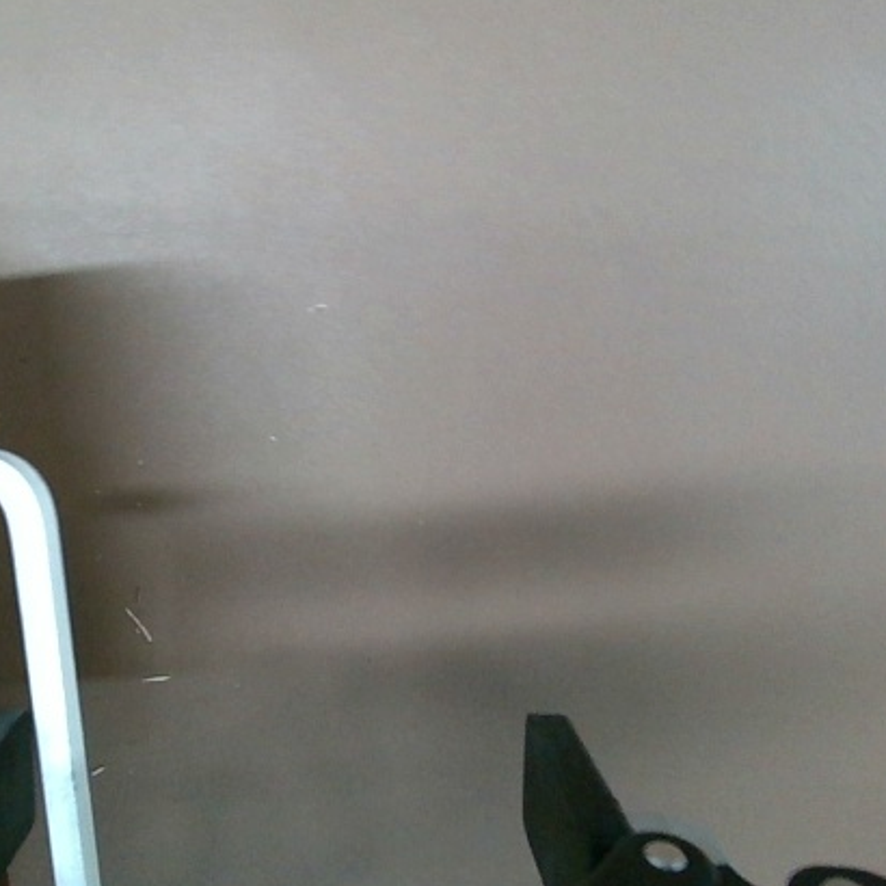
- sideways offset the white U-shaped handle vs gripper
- left by 54 mm
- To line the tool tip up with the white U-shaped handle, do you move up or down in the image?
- up
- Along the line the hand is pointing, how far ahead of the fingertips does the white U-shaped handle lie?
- 10 mm
